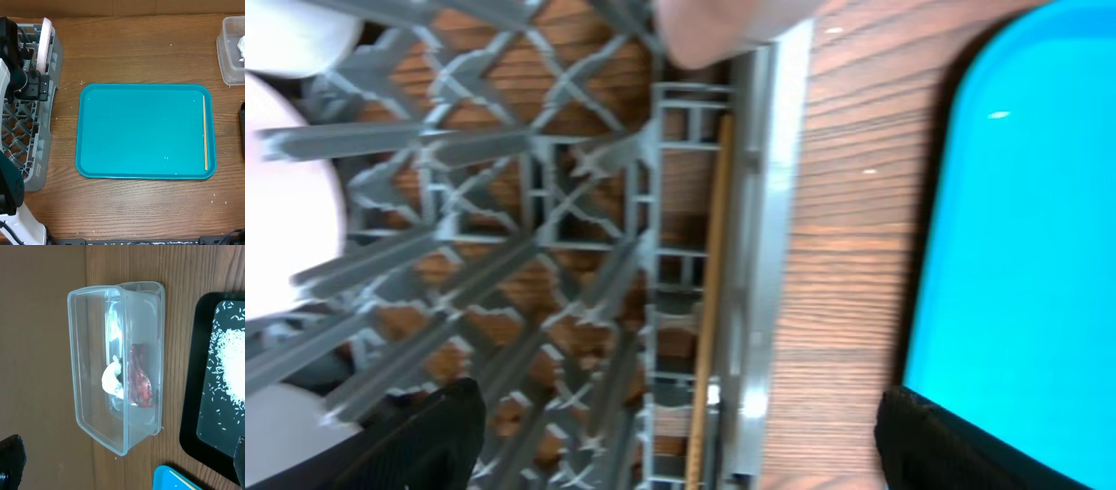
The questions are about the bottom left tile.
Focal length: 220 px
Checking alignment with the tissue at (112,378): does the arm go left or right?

Hmm, left.

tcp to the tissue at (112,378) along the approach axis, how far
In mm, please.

396 mm in the pointing direction.

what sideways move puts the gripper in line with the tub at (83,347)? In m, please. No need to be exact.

I'd say 0.11 m to the left.

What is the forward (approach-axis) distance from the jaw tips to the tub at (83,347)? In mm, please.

Roughly 417 mm ahead of the tips.

